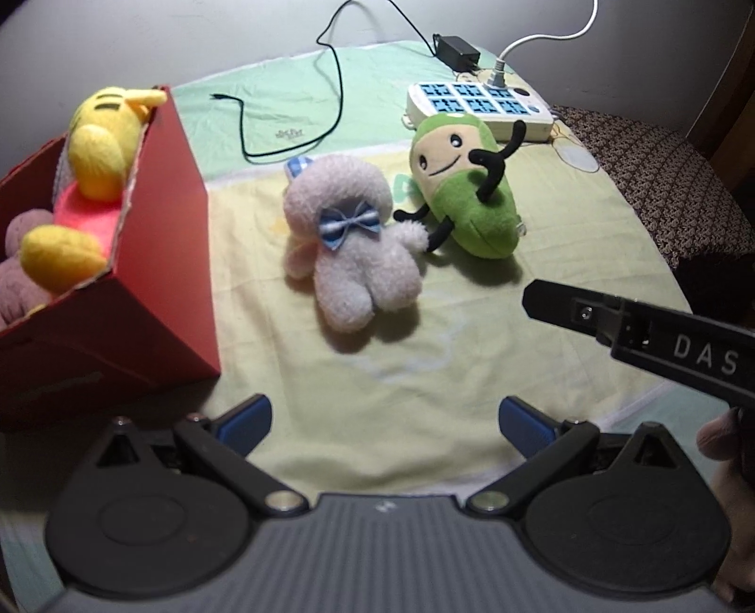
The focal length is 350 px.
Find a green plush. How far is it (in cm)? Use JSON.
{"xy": [467, 189], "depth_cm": 23.4}
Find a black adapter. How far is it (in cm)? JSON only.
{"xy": [456, 50], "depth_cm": 40.6}
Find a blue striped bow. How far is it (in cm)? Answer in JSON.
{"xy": [347, 224], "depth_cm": 21.8}
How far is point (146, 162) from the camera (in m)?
0.149
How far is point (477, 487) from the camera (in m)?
0.196
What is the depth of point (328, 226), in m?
0.217
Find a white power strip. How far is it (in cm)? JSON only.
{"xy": [477, 106], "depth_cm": 32.9}
